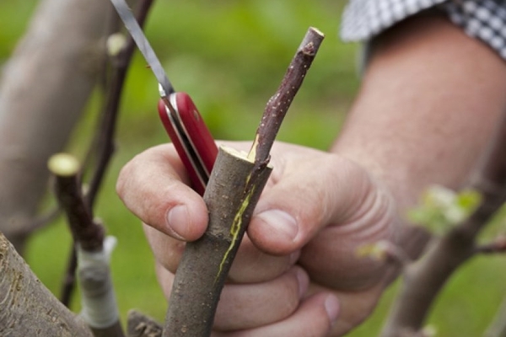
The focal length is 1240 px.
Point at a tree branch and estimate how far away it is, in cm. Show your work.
Position in the image: (285, 96)
Endpoints: (253, 158), (315, 29)
Apparent size = √((315 - 253)² + (158 - 29)²) = 143 px
Physical size ≈ 7.7 cm
Distance from the camera = focal length × physical size / apparent size = 1240 × 7.7 / 143 = 66.8 cm
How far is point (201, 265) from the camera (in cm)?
69.4
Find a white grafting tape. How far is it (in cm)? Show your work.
Position in the image: (97, 286)
Endpoints: (99, 328), (105, 238)
Apparent size = √((105 - 99)² + (328 - 238)²) = 90 px
Physical size ≈ 5.9 cm
Distance from the camera = focal length × physical size / apparent size = 1240 × 5.9 / 90 = 81.3 cm
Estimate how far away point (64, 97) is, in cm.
121.4
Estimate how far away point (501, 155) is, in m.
0.970
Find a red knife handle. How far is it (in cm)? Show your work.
Position in the image: (191, 139)
Endpoints: (174, 93), (203, 192)
Apparent size = √((203 - 174)² + (192 - 93)²) = 103 px
Physical size ≈ 6.2 cm
Distance from the camera = focal length × physical size / apparent size = 1240 × 6.2 / 103 = 74.6 cm
